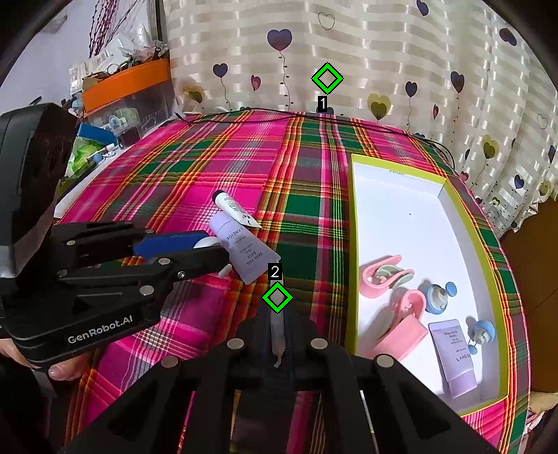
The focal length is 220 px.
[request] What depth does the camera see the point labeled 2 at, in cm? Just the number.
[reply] 12.5
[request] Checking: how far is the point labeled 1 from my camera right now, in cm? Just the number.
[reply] 40.2
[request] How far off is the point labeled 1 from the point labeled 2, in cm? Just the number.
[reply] 54.0
